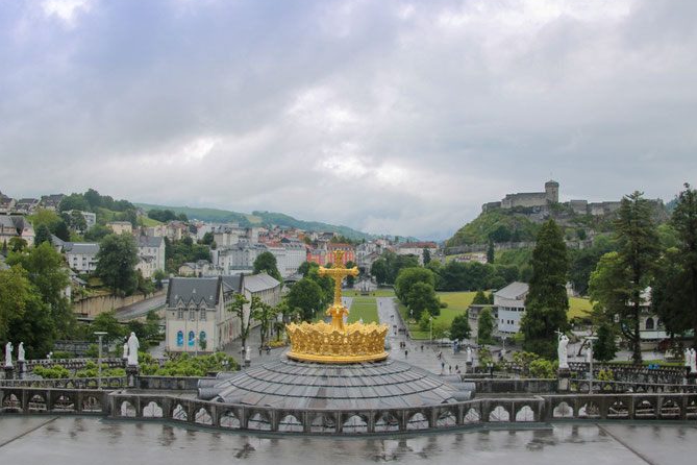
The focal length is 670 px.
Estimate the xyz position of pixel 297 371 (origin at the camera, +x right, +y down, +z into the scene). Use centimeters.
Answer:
(-167, 460, 2268)

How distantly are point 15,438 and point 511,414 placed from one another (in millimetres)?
14761

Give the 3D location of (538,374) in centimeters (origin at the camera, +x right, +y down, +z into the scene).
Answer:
(1142, 853, 4015)

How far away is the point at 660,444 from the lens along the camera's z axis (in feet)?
63.7

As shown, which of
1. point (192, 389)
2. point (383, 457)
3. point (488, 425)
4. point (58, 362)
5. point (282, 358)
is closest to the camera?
point (383, 457)

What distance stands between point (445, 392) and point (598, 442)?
5.25 metres

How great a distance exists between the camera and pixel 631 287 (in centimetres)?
5151

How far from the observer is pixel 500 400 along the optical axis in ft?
70.7

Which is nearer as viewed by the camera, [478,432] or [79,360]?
[478,432]

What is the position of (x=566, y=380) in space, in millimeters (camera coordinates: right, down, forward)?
(9489, 6407, 29013)

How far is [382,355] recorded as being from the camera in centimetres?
2366

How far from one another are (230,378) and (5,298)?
34.9 m

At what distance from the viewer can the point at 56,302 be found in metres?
73.8

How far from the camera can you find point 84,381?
32727mm

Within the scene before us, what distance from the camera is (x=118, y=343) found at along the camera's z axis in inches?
2772

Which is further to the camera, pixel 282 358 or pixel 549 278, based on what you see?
pixel 549 278

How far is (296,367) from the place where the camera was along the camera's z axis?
23.0m

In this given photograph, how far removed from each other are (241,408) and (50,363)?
29377 millimetres

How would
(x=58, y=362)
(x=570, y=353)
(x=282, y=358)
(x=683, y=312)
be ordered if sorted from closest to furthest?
(x=282, y=358), (x=58, y=362), (x=683, y=312), (x=570, y=353)

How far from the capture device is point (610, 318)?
5410 centimetres

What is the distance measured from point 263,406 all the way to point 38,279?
61.8m

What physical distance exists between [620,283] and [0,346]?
170 ft

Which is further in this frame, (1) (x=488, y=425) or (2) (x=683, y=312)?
(2) (x=683, y=312)
